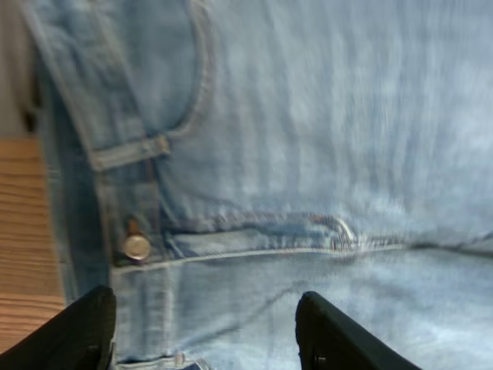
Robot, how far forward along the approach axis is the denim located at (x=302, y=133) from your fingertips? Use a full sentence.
The forward offset of the denim located at (x=302, y=133) from the gripper's fingertips along the gripper's pointing direction is 17.6 centimetres.
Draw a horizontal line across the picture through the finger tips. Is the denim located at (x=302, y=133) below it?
No.
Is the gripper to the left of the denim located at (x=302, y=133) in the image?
Yes.
